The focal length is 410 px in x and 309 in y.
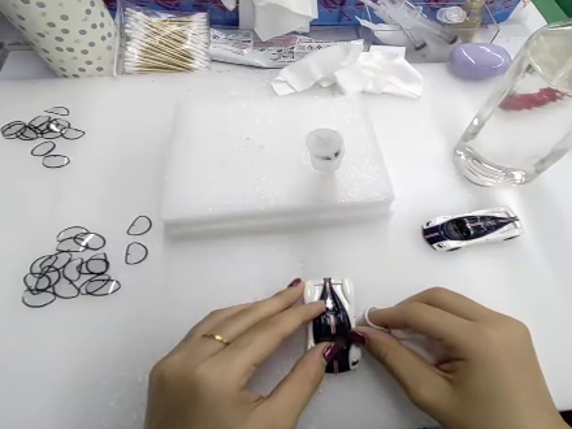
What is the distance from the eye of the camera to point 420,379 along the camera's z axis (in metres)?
0.21

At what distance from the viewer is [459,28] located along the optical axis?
0.39 metres

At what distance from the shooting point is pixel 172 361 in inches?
8.21

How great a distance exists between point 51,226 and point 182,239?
92mm

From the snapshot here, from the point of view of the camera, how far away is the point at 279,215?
27.3cm

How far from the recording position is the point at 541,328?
0.25 metres

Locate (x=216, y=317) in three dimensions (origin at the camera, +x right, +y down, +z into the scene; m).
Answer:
(-0.037, 0.075, 0.237)

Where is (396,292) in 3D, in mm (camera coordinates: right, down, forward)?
(73, 67, 265)

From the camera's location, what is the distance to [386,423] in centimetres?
23.2

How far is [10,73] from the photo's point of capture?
0.43 meters

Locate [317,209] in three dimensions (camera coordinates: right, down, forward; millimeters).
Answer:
(22, -4, 268)

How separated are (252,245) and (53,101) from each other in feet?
0.81

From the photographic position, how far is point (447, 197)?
12.12 inches

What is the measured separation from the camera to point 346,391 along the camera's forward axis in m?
0.24

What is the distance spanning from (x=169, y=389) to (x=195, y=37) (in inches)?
14.82

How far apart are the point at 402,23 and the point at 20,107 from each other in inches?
13.72
